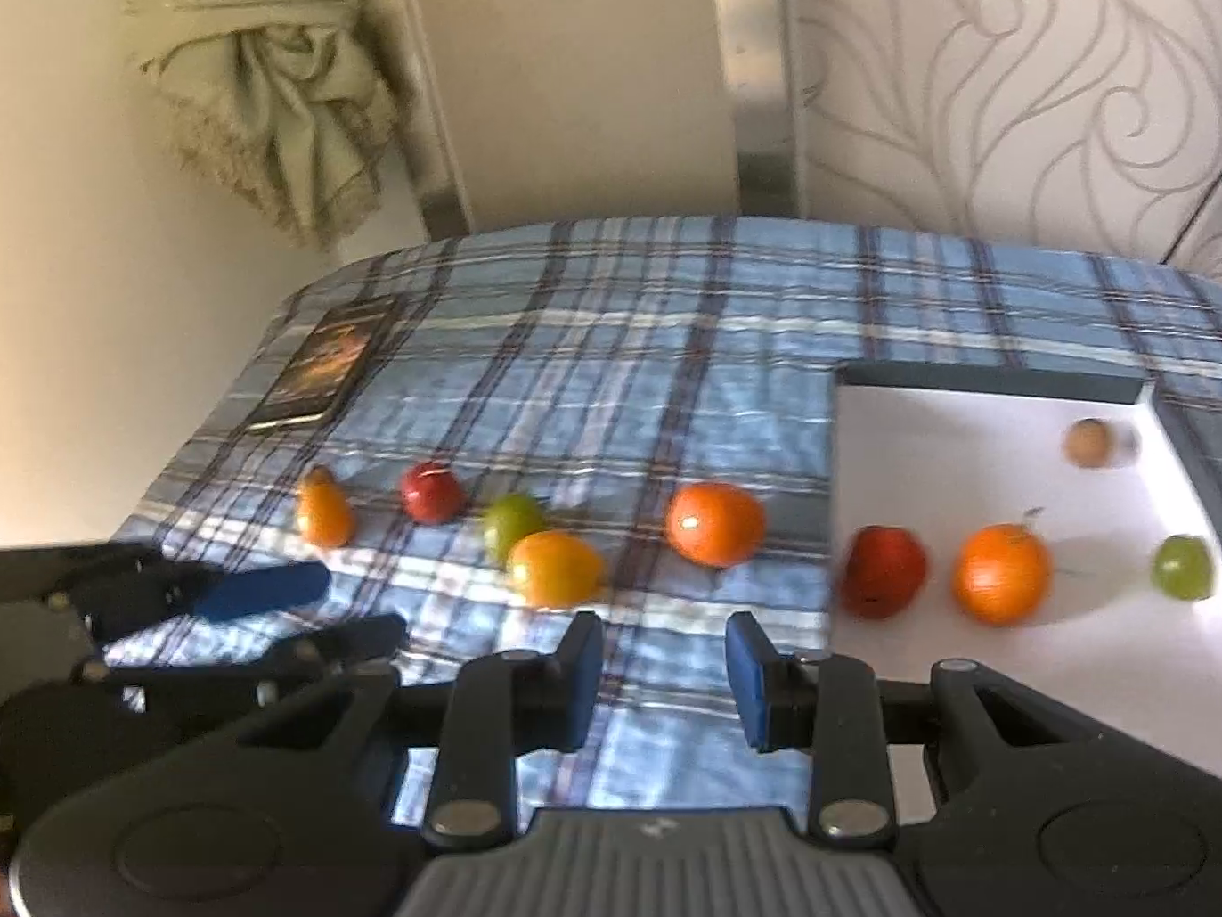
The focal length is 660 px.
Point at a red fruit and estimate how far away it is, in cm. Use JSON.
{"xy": [885, 567], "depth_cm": 22.5}
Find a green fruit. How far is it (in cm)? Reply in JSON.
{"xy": [1183, 571], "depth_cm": 20.3}
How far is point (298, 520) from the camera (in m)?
0.331
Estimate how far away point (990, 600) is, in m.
0.215
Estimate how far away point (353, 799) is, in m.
0.054
